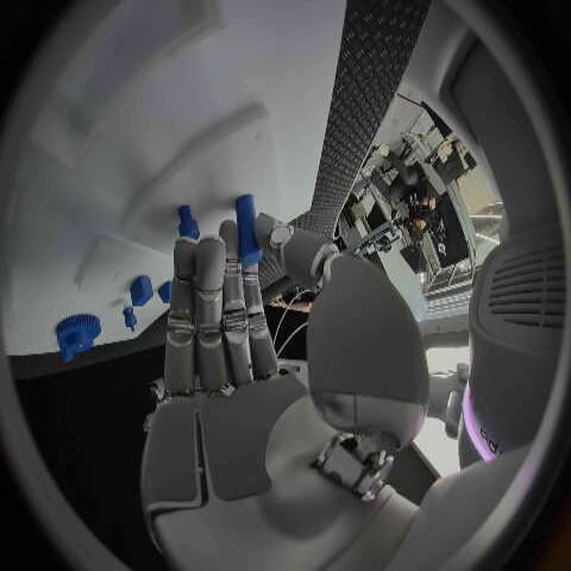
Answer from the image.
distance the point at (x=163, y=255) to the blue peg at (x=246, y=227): 0.08 m.
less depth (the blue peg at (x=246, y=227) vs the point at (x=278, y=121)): The point at (x=278, y=121).
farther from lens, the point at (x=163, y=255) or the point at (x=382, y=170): The point at (x=382, y=170).
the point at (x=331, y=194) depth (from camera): 0.23 m.
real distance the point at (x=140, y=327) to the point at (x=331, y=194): 0.38 m.
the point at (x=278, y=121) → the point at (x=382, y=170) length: 2.67 m.
